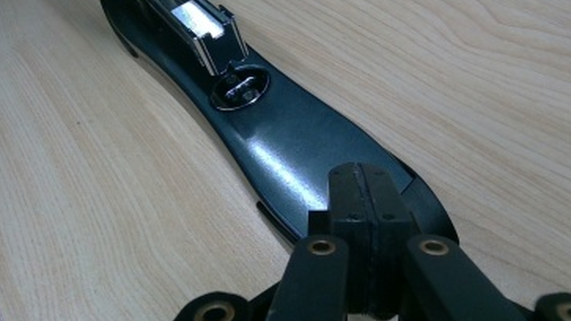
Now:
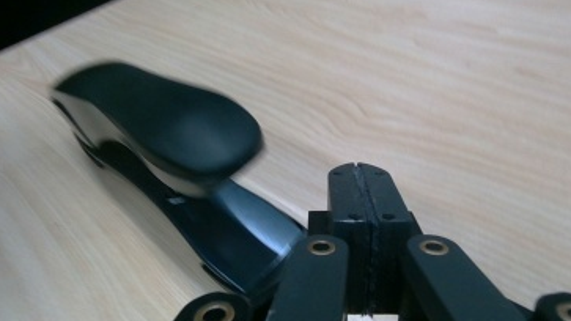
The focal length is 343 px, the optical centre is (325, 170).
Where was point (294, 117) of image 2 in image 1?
[393, 14]
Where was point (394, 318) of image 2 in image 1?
out of view
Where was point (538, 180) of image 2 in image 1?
out of view
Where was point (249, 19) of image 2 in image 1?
out of view
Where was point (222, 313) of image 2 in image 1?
on the gripper
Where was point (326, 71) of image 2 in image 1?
out of view
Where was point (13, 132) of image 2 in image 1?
[29, 3]
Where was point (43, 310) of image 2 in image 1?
[58, 230]
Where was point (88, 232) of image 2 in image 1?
[116, 136]
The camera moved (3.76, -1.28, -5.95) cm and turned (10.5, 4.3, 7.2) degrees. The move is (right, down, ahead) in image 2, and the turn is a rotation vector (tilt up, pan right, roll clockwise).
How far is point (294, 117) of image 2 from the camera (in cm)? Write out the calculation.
Same point in image 1: (393, 14)
Lens distortion: small
Without the rotation = (393, 14) rotated by (-10.5, -4.3, -7.2) degrees = (348, 81)
Shift in x = 348 − 294 = 54 px
Pixels from centre = 348 − 325 = 23 px
Depth = (focal length × move right − pixels from centre × move ahead) ÷ shift = (343 × 3.76 − 23 × (-5.95)) ÷ 54 = (1289.68 − (-136.85)) ÷ 54 = 1426.53 ÷ 54 = 26.4 cm
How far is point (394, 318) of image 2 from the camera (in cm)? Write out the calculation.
Same point in image 1: out of view, so can't triangulate
Depth by eye ≈ 15.8 cm
